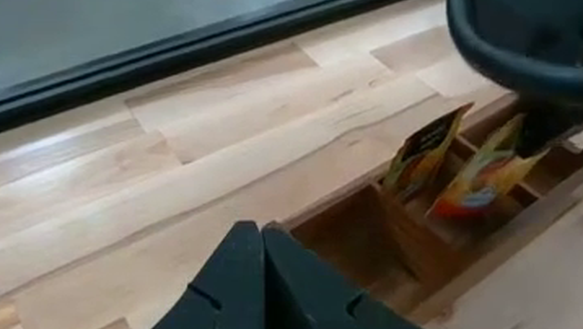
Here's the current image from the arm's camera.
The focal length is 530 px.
<question>Can you tell me whether pixel [334, 33] or pixel [139, 219] is closer to the camera?</question>
<answer>pixel [139, 219]</answer>
<question>Distance to pixel [284, 26] exceeds distance to pixel [183, 210] by how much (inches)? Just the number.</question>
<answer>5.7</answer>
<question>what depth is pixel [82, 206] at
In inches, please. Just the number.</question>
<answer>13.4</answer>
<question>how far pixel [303, 289] from pixel [261, 43]
In inches, please. Just the number.</question>
<answer>16.9</answer>
<question>farther from camera: pixel [303, 289] or pixel [261, 43]?</question>
<answer>pixel [261, 43]</answer>
